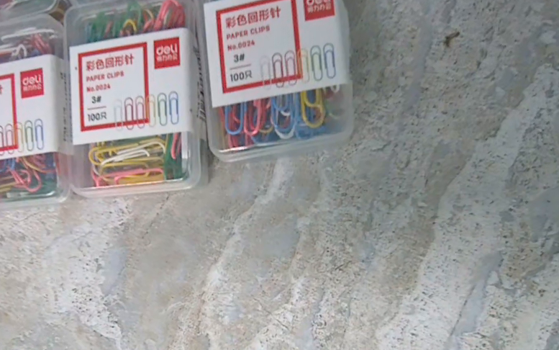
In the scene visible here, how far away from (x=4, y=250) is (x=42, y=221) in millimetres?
23

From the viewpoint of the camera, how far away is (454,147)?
19.0cm

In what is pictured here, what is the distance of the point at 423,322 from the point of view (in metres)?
0.18

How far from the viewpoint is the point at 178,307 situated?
19.3 cm

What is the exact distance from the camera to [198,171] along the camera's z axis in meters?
0.18

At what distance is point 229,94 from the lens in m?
0.18

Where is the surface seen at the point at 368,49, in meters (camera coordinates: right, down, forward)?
(0.033, -0.042, 0.200)

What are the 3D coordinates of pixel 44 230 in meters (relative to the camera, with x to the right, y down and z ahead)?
(-0.105, 0.023, 0.207)

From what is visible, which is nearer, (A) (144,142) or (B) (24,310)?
(A) (144,142)

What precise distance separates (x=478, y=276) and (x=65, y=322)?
169mm

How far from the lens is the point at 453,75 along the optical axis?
7.63 inches

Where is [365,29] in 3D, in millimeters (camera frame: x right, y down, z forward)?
(32, -49, 201)

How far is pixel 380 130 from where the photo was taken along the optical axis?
194 millimetres

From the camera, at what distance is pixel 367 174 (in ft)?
0.63

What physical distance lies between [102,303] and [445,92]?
15.7 centimetres

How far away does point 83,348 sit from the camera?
0.20 m

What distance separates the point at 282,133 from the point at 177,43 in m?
0.05

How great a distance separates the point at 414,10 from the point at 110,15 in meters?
0.12

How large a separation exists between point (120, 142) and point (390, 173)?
0.335ft
